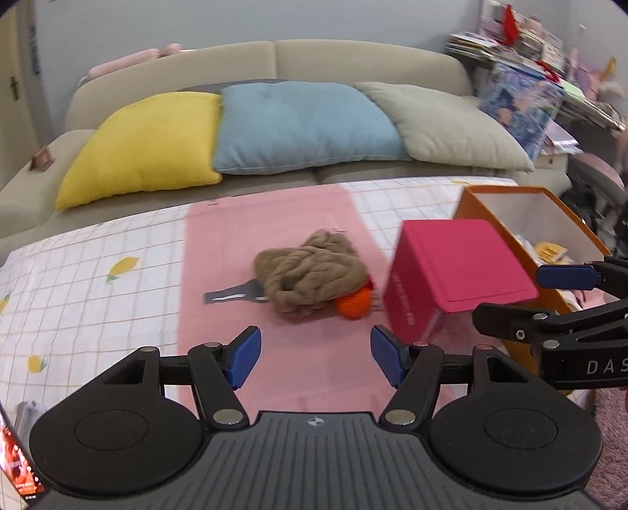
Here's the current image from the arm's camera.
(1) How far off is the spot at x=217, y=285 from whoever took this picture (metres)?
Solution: 0.378
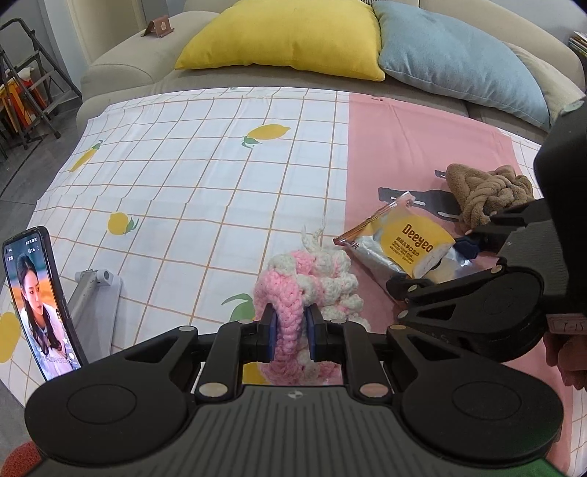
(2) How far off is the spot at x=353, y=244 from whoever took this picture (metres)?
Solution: 0.226
